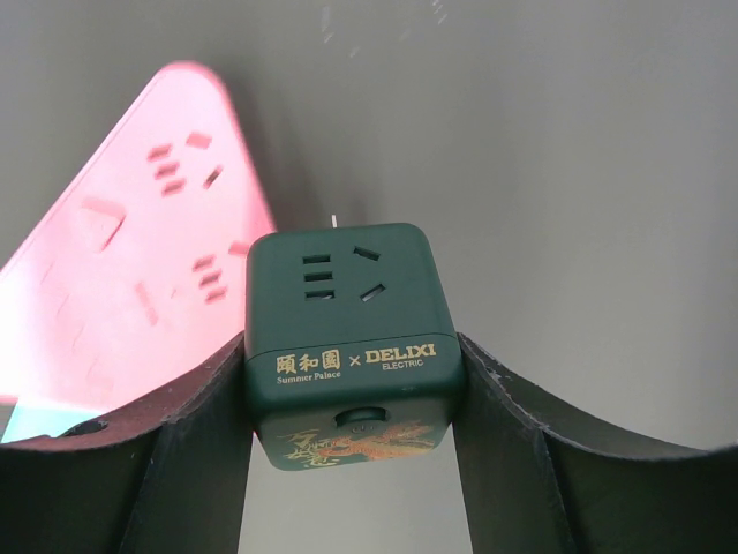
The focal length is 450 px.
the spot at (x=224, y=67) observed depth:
7.4 inches
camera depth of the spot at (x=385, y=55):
7.8 inches
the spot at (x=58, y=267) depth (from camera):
6.2 inches
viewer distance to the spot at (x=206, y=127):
6.3 inches
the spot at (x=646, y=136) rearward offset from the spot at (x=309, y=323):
4.2 inches
